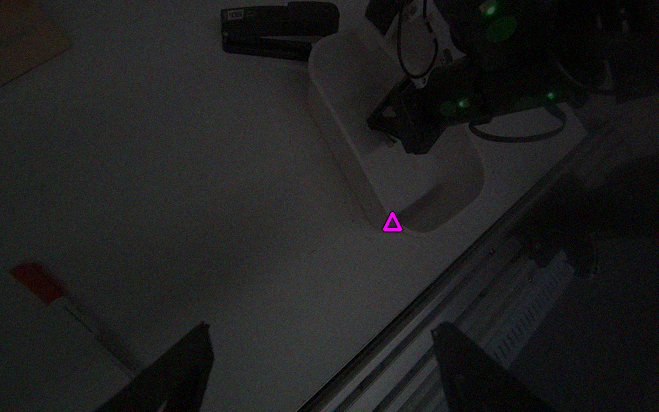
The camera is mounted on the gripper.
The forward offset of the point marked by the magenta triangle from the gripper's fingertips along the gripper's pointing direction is 0.147 meters.
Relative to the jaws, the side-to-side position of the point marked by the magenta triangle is 0.070 meters right.
